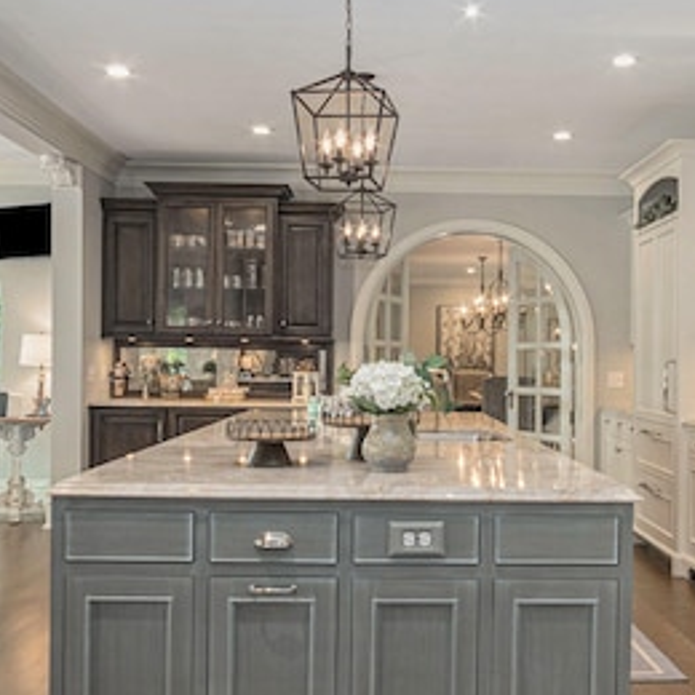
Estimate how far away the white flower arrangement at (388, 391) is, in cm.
295.3
